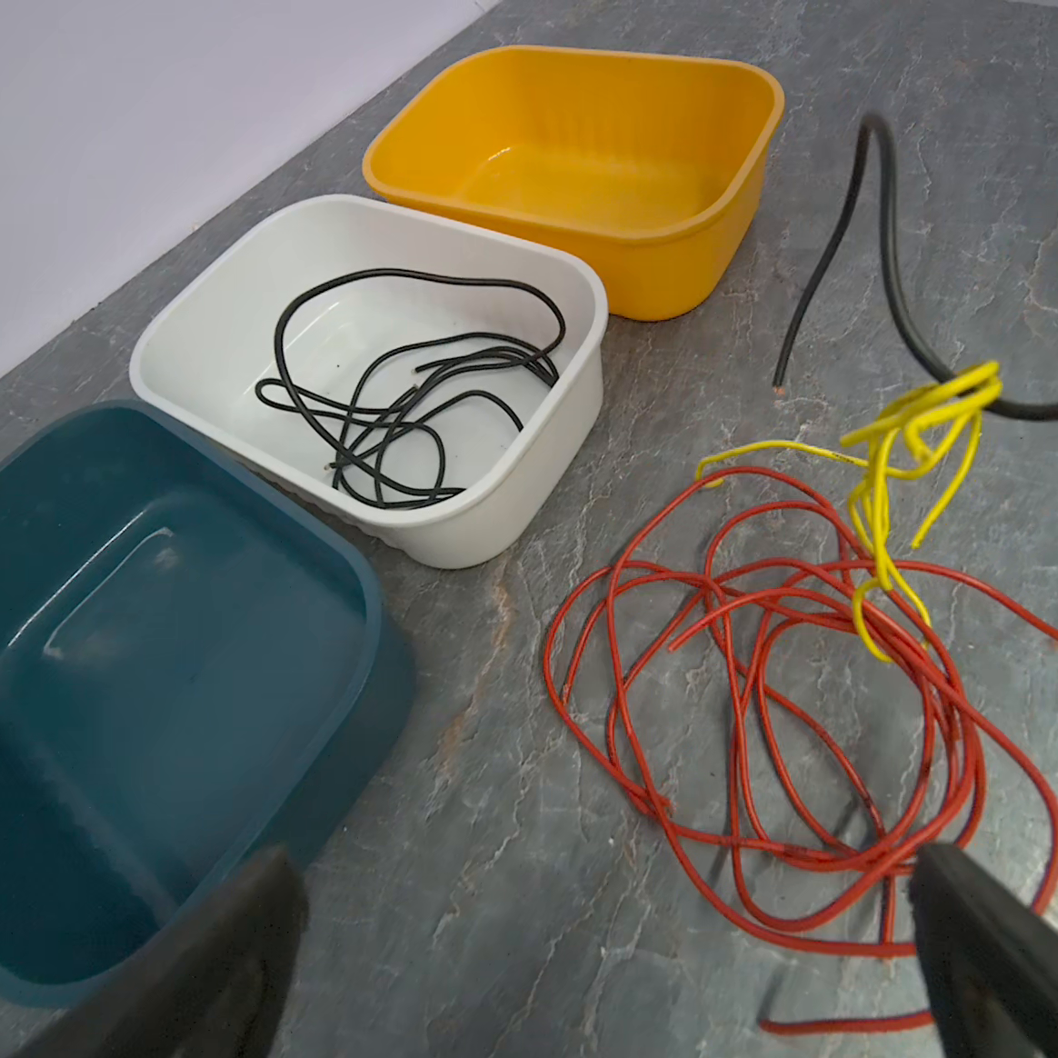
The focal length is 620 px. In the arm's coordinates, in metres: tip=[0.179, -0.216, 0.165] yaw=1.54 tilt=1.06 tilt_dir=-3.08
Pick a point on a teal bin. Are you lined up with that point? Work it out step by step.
Teal bin: pixel (118, 675)
Going straight down, the gripper lands at: (655, 937)
Gap right in the picture ≈ -0.261 m
Gap up in the picture ≈ 0.107 m
Picture right, in the arm's axes = (cos(yaw), sin(yaw)) = (cos(1.54), sin(1.54)) = (0.031, 1.000)
Picture up, in the arm's axes = (-sin(yaw), cos(yaw)) = (-1.000, 0.031)
Move = gap right × picture right + gap up × picture up = -0.261 × (0.031, 1.000) + 0.107 × (-1.000, 0.031) = (-0.115, -0.258) m
Goal = tip + move = (0.179, -0.216) + (-0.115, -0.258) = (0.064, -0.474) m
Distance to move = √((-0.115)² + (-0.258)²) = 0.282 m
Lined up (within 0.02 m)? 0.282 ≥ 0.02, so no
